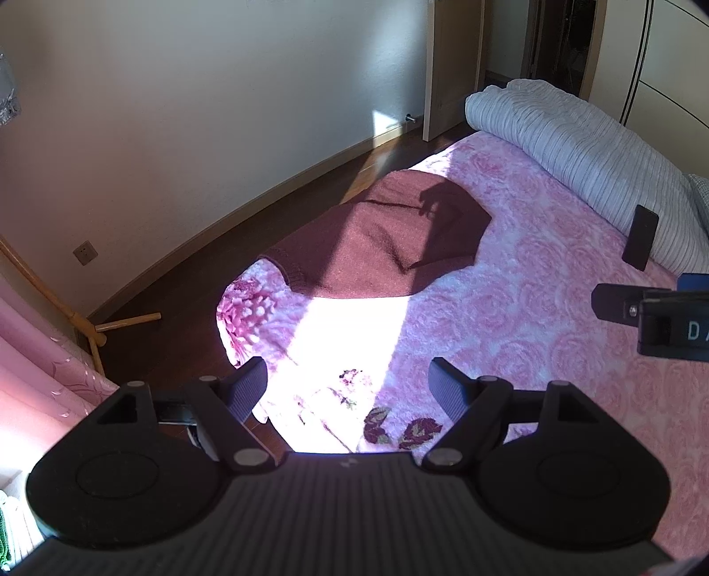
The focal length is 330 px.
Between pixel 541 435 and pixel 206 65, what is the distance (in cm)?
129.1

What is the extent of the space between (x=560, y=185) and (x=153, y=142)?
1313 millimetres

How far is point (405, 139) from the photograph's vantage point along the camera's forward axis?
5.987 feet

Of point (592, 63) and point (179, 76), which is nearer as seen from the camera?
point (179, 76)

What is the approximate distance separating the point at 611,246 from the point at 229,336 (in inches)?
35.49

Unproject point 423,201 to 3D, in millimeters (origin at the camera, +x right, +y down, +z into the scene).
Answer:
(159, -175, 680)

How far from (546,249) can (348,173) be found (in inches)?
47.73

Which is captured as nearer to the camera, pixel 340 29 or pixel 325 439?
pixel 325 439

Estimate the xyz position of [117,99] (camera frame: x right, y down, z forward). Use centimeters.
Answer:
(-75.2, -59.8, 75.1)

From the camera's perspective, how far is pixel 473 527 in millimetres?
40

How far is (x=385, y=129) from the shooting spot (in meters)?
1.742

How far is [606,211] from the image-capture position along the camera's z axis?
65.8 cm

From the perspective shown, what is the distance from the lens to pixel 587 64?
1305 millimetres

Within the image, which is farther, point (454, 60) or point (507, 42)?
point (507, 42)

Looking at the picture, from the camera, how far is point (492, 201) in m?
0.715

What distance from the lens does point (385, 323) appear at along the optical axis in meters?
0.530

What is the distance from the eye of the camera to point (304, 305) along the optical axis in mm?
545

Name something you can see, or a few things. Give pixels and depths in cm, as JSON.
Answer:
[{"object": "ribbed hem", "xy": [292, 275], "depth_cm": 56.8}, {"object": "pink rose-patterned blanket", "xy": [509, 336], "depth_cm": 51.7}]
